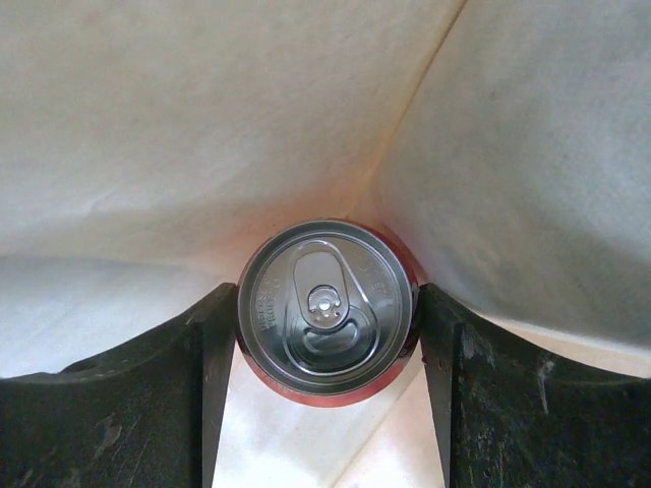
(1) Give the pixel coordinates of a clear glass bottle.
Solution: clear glass bottle not visible
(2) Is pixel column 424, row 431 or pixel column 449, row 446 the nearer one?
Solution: pixel column 449, row 446
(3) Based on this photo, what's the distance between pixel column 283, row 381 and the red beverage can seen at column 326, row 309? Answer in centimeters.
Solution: 2.5
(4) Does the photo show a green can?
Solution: no
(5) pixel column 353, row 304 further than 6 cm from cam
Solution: yes
